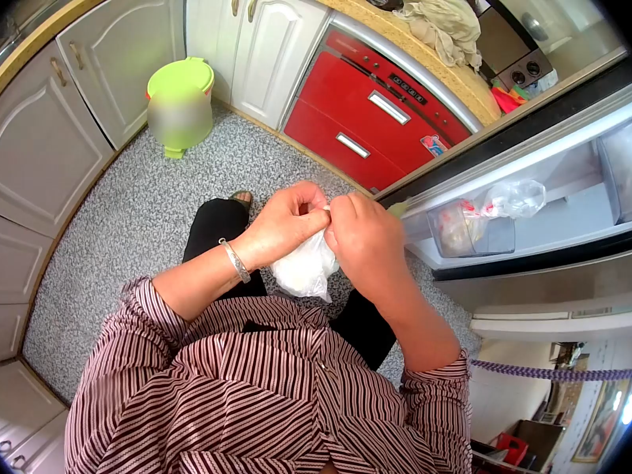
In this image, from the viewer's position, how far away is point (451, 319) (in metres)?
1.261

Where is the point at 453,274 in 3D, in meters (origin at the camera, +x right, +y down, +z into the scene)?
(0.796, 0.216, 1.235)

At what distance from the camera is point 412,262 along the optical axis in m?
1.206

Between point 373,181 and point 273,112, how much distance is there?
0.530 m

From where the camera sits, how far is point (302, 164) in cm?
110.3

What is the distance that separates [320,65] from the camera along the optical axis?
1.201 meters

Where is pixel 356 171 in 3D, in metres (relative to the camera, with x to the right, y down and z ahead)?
(0.181, -0.294, 1.055)

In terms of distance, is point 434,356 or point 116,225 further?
point 116,225

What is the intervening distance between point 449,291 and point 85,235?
1911mm

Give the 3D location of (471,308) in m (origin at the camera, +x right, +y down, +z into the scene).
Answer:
(1.039, 0.470, 1.326)

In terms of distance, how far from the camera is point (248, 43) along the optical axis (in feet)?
2.062

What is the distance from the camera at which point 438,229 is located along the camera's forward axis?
1.549 feet

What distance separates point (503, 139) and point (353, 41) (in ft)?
1.641

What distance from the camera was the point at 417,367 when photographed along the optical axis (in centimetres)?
28.2

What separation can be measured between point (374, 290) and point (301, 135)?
904mm

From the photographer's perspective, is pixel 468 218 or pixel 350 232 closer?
pixel 350 232

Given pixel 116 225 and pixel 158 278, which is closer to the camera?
pixel 158 278

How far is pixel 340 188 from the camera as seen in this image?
114.3 centimetres

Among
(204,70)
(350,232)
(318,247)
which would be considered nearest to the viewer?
(350,232)

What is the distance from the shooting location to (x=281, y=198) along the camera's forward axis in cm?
27.8

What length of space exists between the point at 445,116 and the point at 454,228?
0.405 m

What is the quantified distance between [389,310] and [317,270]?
0.351 feet

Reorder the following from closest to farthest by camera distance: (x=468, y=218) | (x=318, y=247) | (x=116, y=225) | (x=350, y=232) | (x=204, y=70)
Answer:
1. (x=350, y=232)
2. (x=318, y=247)
3. (x=468, y=218)
4. (x=204, y=70)
5. (x=116, y=225)
